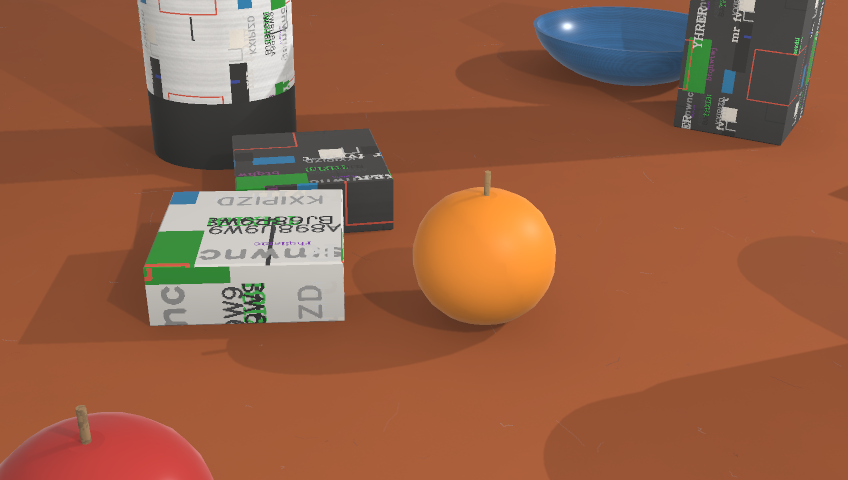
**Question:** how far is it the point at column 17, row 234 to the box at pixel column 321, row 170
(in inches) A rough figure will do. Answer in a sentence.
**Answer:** The 3D distance between the point at column 17, row 234 and the box at pixel column 321, row 170 comes to 6 inches.

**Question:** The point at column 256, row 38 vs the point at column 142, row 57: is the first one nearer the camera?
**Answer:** Yep.

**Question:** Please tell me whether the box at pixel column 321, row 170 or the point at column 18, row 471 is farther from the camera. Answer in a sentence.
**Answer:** Between the box at pixel column 321, row 170 and the point at column 18, row 471, the one lying at greater depth is the box at pixel column 321, row 170.

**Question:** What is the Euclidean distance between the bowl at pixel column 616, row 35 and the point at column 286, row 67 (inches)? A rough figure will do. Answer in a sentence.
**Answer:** The actual distance between the bowl at pixel column 616, row 35 and the point at column 286, row 67 is close to 14 inches.

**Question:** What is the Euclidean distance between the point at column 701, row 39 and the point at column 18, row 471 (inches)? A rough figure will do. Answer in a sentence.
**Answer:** From the point at column 701, row 39 to the point at column 18, row 471 it is 20 inches.

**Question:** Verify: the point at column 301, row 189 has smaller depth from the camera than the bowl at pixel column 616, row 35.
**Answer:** Yep.

